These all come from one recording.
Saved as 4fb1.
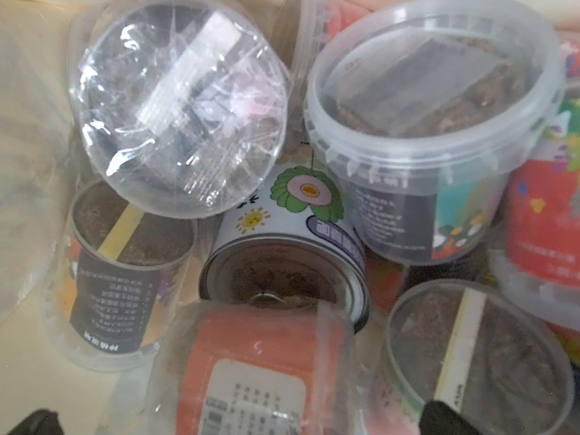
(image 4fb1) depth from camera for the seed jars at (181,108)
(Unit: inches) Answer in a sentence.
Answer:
The z-distance from the camera to the seed jars at (181,108) is 5.1 inches.
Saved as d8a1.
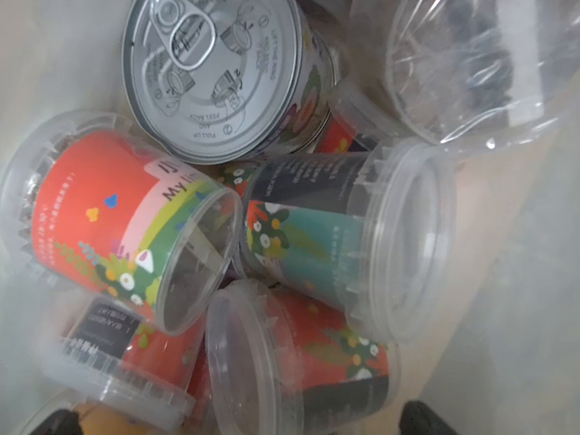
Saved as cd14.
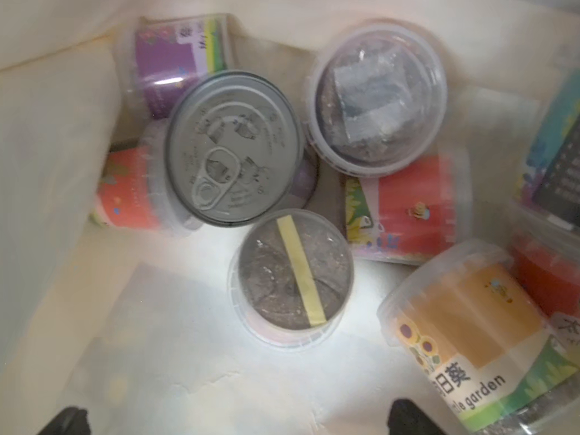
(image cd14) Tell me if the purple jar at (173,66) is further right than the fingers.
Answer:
No.
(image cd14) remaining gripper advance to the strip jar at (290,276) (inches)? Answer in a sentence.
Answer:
The forward distance from the fingertips along the approach axis to the strip jar at (290,276) is 3.6 inches.
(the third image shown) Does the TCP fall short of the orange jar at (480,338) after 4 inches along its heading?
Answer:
No.
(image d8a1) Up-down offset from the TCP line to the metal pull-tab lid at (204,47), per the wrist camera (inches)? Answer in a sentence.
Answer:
In end-effector coordinates, the vertical delta from the gripper's pointing axis to the metal pull-tab lid at (204,47) is 3.1 inches up.
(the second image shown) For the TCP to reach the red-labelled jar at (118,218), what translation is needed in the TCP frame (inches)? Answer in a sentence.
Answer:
In the end effector's own frame, reaching the red-labelled jar at (118,218) takes a move of 1.8 inches left, 1.1 inches up and 2.2 inches forward.
